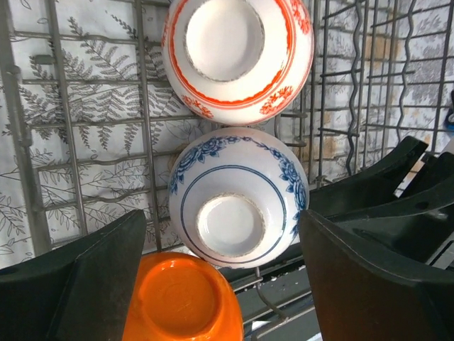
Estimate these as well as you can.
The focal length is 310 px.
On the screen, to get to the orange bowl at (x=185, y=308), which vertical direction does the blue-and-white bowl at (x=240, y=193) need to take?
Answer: Down
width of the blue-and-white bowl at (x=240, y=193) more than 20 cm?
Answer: No
